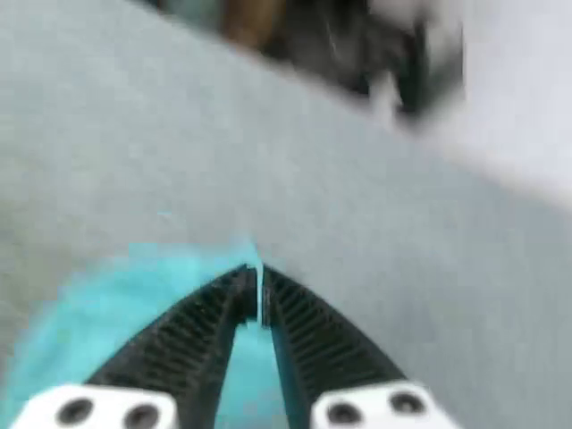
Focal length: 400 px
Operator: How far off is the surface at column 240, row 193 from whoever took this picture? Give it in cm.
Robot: 38.6cm.
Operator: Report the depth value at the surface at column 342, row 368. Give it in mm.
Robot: 86mm.
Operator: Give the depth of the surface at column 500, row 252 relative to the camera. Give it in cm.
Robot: 44.6cm.
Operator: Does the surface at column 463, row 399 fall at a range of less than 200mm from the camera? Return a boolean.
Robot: False
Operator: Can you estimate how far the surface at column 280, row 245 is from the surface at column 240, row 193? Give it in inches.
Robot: 2.4in.
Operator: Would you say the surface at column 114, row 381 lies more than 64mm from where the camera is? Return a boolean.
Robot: True
